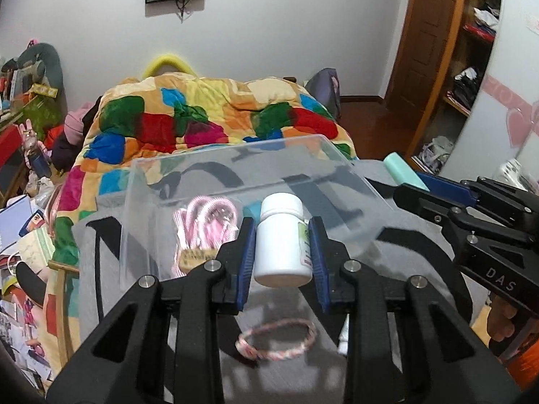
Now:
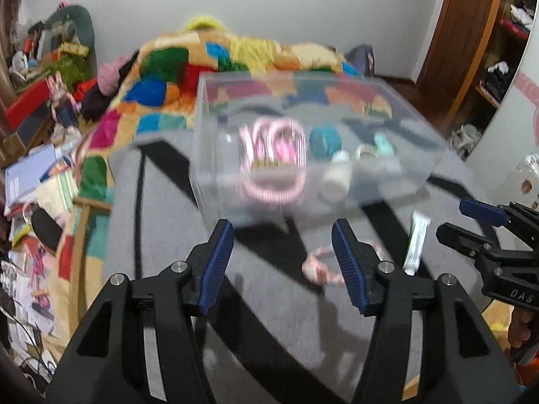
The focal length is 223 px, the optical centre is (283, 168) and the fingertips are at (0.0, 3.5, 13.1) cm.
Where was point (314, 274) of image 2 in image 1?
[245, 353]
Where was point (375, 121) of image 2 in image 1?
[322, 174]
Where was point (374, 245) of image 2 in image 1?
[308, 320]
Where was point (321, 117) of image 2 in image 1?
[268, 172]
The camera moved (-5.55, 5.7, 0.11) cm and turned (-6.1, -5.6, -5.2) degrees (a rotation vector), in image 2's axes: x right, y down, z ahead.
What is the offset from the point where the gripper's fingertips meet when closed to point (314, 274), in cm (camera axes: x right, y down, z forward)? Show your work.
Same point in image 1: (245, 353)
Lens distortion: too large to triangulate
Depth: about 15.8 cm
Right of the camera: about 2.4 cm
Down from the camera: about 8.2 cm
Offset = (right, down, depth) - fingertips = (2.4, 8.2, 15.8) - (0.0, 3.5, 13.1) = (2.4, 4.7, 2.7) cm
Between the fingers? no
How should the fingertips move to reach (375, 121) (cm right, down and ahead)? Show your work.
Same point in image 1: (322, 174)
Lens distortion: too large to triangulate
Depth: about 32.5 cm
Right of the camera: about 14.5 cm
Down from the camera: about -7.4 cm
Offset = (right, down, depth) - fingertips = (14.5, -7.4, 32.5) - (0.0, 3.5, 13.1) = (14.5, -10.9, 19.4) cm
Between the fingers? no
